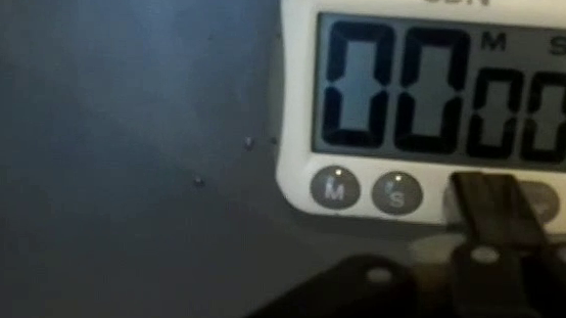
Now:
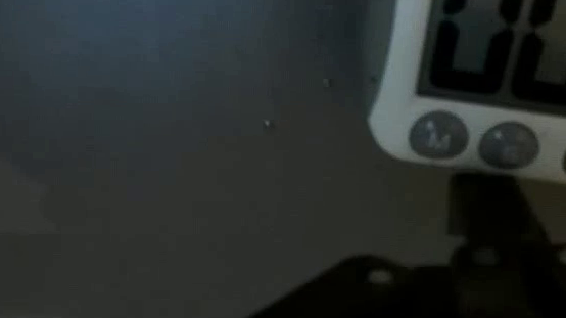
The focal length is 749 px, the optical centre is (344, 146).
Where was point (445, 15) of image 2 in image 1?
[329, 82]
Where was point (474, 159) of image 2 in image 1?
[369, 207]
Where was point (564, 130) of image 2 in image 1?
[443, 176]
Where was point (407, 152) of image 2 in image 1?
[310, 204]
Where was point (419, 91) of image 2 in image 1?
[314, 149]
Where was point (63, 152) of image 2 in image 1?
[22, 221]
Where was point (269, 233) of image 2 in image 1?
[206, 292]
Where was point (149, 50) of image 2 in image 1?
[95, 127]
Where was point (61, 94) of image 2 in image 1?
[20, 168]
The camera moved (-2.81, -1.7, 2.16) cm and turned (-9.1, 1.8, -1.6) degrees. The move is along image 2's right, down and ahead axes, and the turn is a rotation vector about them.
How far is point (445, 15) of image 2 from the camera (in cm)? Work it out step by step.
Same point in image 1: (329, 82)
Lens distortion: small
Corrected for the turn = (329, 82) rotated by (9.1, -1.8, 1.6) degrees = (308, -41)
Shift in x = 308 - 445 = -137 px
Pixels from centre = 308 - 344 = -36 px
Depth = (focal length · move right - pixels from centre · move ahead) / shift = (749 · (-2.81) - (-36) · 2.16) / (-137) = (-2104.69 - (-77.76)) / (-137) = -2026.93 / (-137) = 14.8 cm
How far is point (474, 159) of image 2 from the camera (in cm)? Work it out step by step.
Same point in image 1: (369, 207)
Lens distortion: small
Corrected for the turn = (369, 207) rotated by (9.1, -1.8, 1.6) degrees = (345, 88)
Shift in x = 345 - 474 = -129 px
Pixels from centre = 345 - 344 = 1 px
Depth = (focal length · move right - pixels from centre · move ahead) / shift = (749 · (-2.81) - 1 · 2.16) / (-129) = (-2104.69 - 2.16) / (-129) = -2106.85 / (-129) = 16.3 cm
